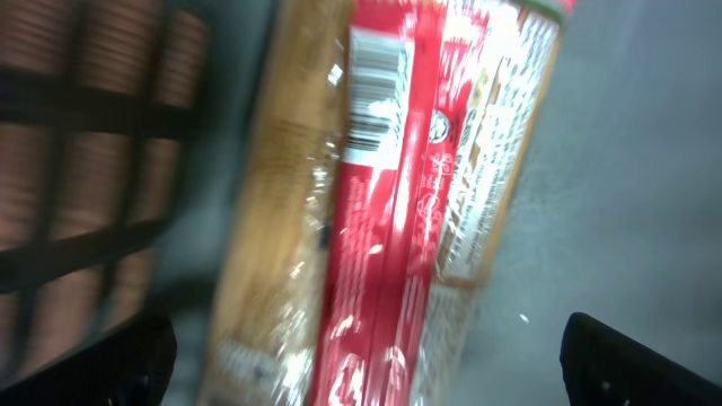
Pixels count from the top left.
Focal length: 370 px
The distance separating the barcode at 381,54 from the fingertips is 7.1 cm.
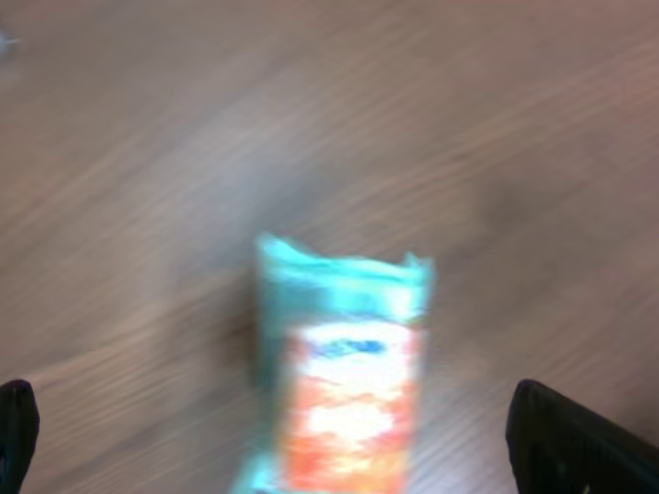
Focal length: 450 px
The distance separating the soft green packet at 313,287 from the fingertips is 12.2 cm.
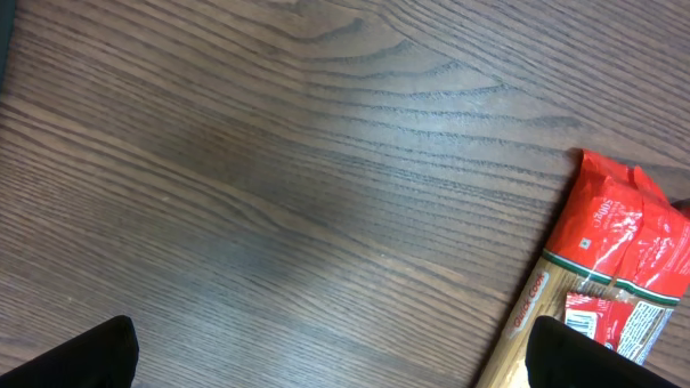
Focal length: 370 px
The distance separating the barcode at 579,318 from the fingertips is 19.2 cm.
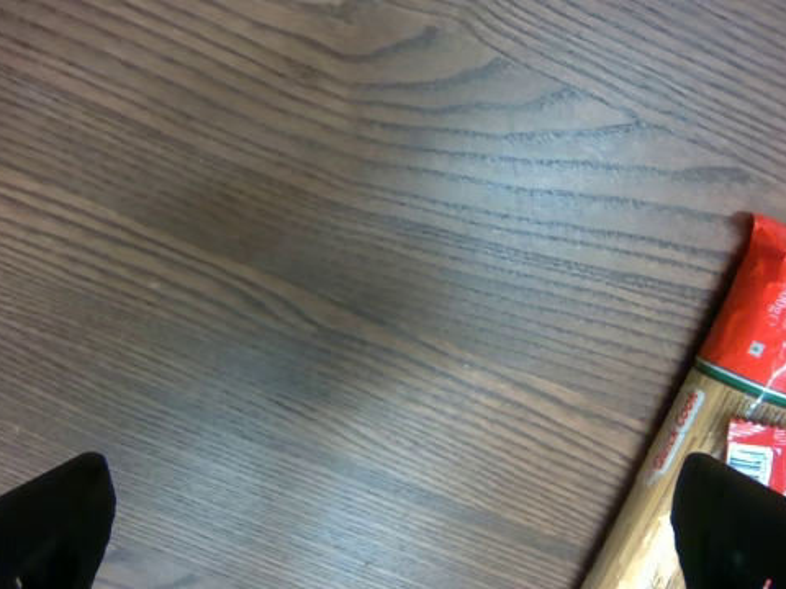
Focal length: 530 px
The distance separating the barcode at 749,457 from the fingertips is 19.3 cm.
